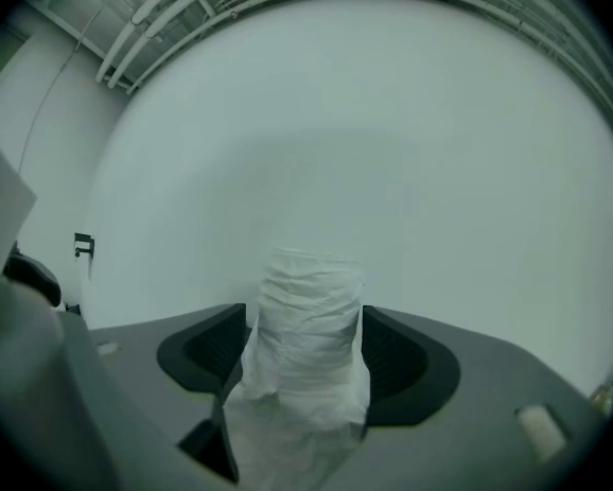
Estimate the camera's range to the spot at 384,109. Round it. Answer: around 17 centimetres
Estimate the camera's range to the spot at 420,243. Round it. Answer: around 15 centimetres
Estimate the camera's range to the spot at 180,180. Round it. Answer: around 25 centimetres
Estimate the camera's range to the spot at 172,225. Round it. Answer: around 24 centimetres
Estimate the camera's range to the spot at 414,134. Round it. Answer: around 16 centimetres
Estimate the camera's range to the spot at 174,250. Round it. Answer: around 23 centimetres
